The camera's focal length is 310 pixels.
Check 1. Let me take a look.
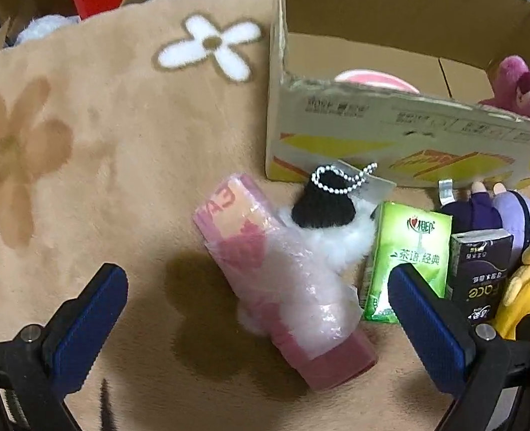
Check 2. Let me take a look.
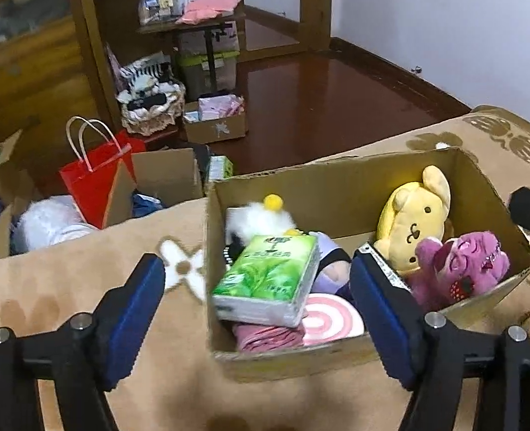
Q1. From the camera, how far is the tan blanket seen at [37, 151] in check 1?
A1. 190 mm

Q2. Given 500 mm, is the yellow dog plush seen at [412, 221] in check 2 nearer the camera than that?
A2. yes

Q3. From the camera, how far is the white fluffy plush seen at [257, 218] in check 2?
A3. 250 mm

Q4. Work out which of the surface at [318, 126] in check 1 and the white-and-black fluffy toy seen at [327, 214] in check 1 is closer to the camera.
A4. the surface at [318, 126] in check 1

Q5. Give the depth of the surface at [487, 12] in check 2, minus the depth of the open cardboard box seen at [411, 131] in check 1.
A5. 758 mm

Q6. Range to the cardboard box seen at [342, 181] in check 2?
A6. 264 mm

